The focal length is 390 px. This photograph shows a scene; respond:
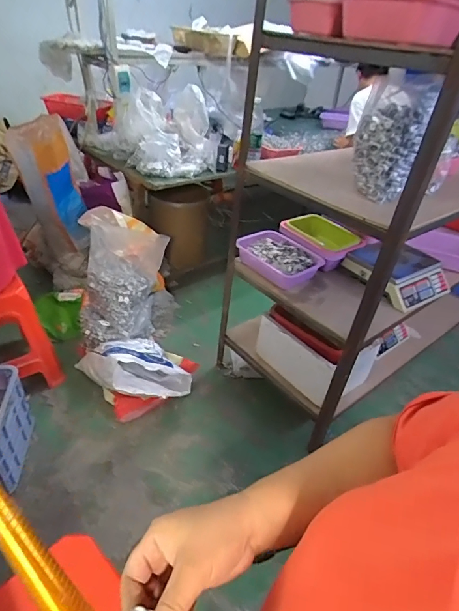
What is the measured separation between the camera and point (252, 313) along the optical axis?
190.2cm

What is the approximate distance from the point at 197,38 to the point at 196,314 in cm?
142.2

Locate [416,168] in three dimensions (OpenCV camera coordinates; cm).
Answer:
(41.7, -30.6, 87.1)

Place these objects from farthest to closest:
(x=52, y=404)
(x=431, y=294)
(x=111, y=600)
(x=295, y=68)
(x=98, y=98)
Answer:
(x=98, y=98)
(x=295, y=68)
(x=52, y=404)
(x=431, y=294)
(x=111, y=600)

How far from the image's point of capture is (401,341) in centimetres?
164.1

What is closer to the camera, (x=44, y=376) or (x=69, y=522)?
(x=69, y=522)

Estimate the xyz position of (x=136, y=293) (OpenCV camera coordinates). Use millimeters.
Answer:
(-393, -51, 1649)

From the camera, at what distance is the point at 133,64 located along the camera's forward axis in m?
1.947

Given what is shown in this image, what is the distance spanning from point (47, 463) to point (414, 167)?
1482mm

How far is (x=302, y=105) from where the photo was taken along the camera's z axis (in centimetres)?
240.8

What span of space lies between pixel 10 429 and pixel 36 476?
0.200 metres

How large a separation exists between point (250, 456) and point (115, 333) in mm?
762

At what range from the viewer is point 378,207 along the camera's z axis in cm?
101.2

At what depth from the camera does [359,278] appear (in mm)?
1362

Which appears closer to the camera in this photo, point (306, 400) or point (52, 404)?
point (306, 400)

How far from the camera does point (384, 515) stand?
23.6 cm

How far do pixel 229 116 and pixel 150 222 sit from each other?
0.764 meters

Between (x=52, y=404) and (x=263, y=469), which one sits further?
(x=52, y=404)

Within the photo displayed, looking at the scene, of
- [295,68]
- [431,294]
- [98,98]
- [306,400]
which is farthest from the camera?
[98,98]

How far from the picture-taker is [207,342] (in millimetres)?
2062

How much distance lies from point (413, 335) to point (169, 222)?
1423mm

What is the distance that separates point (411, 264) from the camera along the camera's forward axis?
4.196 ft

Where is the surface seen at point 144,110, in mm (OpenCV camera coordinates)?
(-400, -917, 1832)
